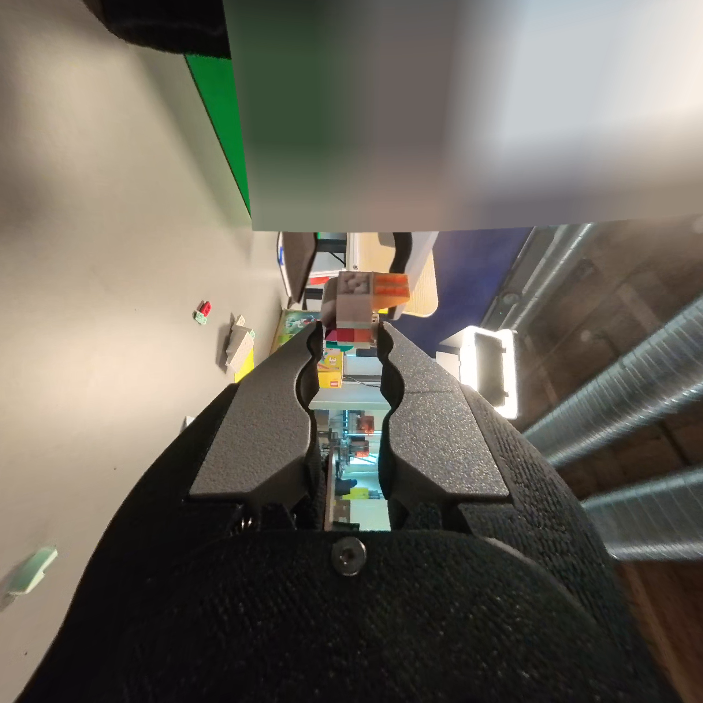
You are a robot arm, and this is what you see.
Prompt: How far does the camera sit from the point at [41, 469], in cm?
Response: 14.6 cm

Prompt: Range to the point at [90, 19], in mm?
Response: 169 mm

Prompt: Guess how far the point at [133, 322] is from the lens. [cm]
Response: 20.7 cm

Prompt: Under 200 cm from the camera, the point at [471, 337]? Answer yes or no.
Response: yes

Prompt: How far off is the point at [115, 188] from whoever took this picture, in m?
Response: 0.189 m

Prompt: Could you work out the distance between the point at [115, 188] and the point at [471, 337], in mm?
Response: 669 mm

